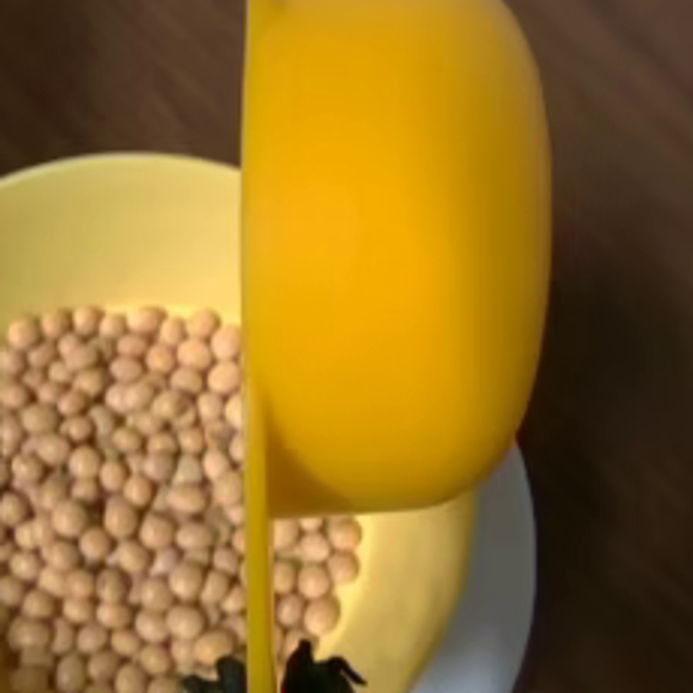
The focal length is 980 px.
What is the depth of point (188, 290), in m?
0.207
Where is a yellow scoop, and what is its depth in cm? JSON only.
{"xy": [393, 106], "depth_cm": 9.5}
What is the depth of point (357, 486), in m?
0.102
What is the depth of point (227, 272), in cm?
20.1
